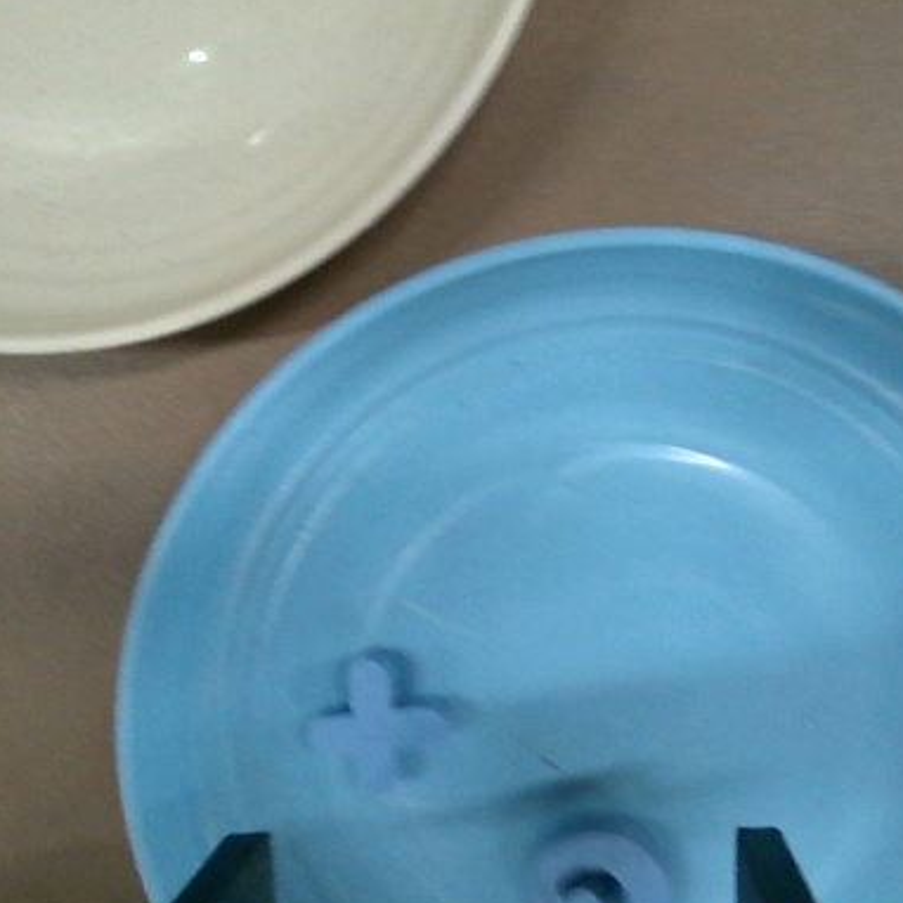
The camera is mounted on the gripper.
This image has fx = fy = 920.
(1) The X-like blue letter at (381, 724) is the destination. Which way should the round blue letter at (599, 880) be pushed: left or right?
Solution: left
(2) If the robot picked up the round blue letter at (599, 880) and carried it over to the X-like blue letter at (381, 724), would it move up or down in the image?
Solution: up
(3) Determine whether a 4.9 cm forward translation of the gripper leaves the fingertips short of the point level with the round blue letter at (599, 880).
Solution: no
